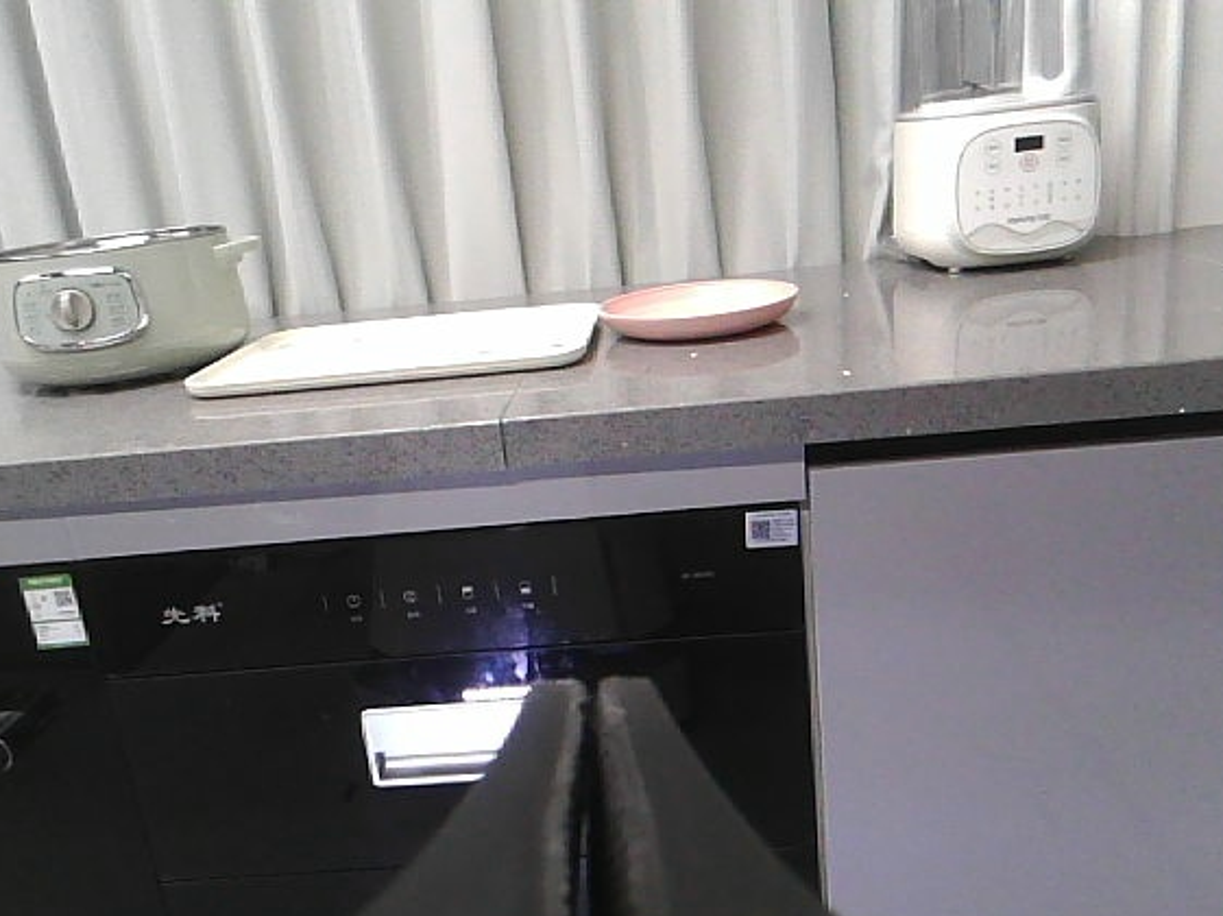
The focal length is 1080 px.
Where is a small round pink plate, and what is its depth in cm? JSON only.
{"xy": [707, 321], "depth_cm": 98.3}
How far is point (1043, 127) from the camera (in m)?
1.123
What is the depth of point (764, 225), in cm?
139.2
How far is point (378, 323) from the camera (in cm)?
124.9
